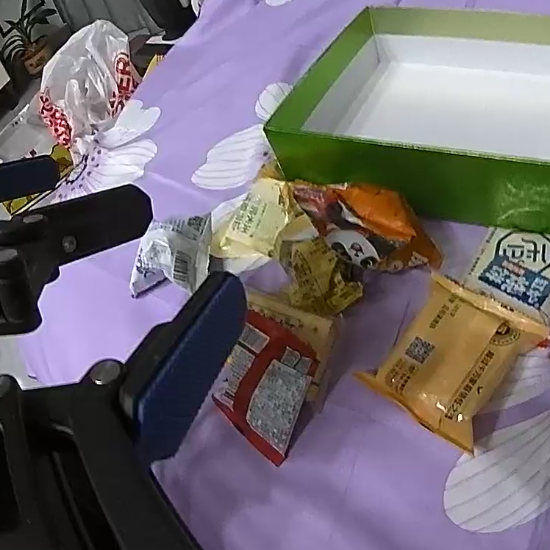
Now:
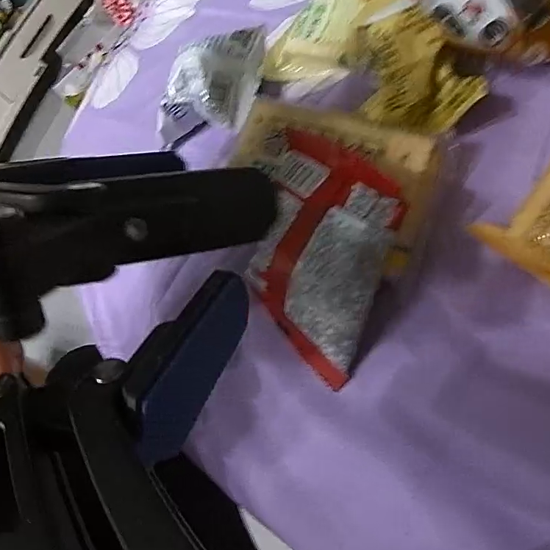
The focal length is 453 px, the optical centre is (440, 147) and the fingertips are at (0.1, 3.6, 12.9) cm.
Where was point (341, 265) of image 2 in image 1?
[281, 393]
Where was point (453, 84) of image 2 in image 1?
[343, 285]
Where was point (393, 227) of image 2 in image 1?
[310, 373]
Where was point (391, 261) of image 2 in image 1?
[309, 391]
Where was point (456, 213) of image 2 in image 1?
[345, 365]
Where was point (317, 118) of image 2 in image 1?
[256, 298]
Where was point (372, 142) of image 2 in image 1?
[294, 319]
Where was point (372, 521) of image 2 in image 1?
[305, 543]
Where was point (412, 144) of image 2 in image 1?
[319, 321]
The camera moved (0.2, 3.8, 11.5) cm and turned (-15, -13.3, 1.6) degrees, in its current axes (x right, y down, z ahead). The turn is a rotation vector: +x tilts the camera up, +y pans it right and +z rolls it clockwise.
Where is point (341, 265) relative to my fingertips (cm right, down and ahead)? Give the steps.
In image 1: (281, 393)
Lens distortion: too large to triangulate
Estimated depth ≈ 13.9 cm
Right of the camera ≈ -3.2 cm
Down from the camera ≈ 3.8 cm
Offset = (right, down, depth) − fingertips = (-3.2, 3.8, 13.9) − (0.1, 3.6, 12.9) = (-3.3, 0.2, 1.0) cm
Is that point where the fingertips would close? maybe
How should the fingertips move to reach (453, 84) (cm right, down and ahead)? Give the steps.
In image 1: (343, 285)
Lens distortion: too large to triangulate
Estimated depth ≈ 17.7 cm
Right of the camera = (x − centre x) × depth / focal length = (453 − 440) × 17.7 / 453 = 0.5 cm
Down from the camera = (y − centre y) × depth / focal length = (84 − 147) × 17.7 / 453 = -2.5 cm
Offset = (right, down, depth) − fingertips = (0.5, -2.5, 17.7) − (0.1, 3.6, 12.9) = (0.4, -6.1, 4.8) cm
Is that point where the fingertips would close? no
